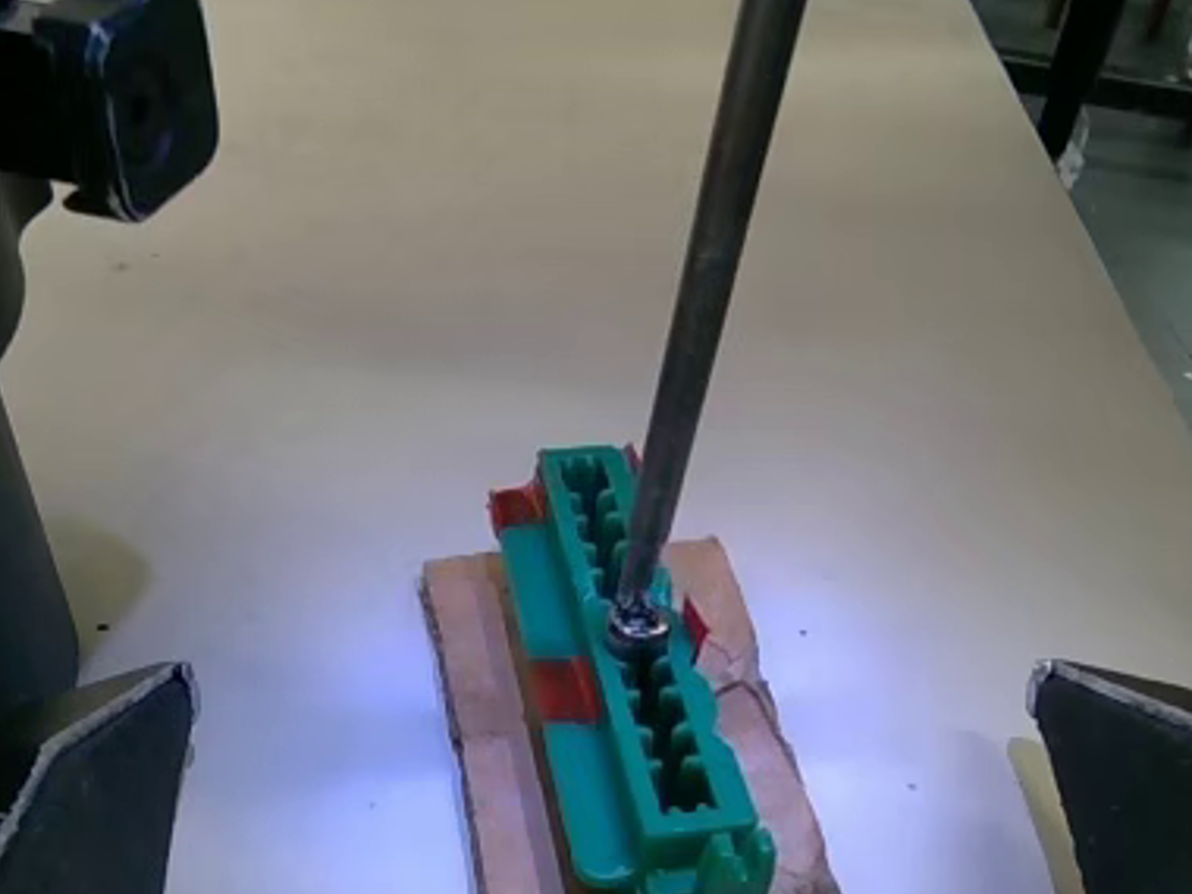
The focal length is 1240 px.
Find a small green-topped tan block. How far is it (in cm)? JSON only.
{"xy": [663, 832], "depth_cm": 8.1}
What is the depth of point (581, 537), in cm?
10.3
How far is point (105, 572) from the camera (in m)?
0.118
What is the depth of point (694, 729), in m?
0.087
